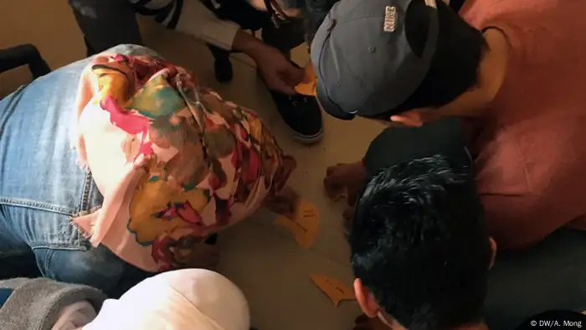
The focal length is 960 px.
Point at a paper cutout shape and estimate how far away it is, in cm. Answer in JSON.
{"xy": [302, 224], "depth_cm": 231.1}
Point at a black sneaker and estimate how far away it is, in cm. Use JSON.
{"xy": [300, 116], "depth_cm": 241.2}
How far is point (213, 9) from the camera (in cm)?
231.5
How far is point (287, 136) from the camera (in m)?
2.45
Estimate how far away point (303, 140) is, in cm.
242.7
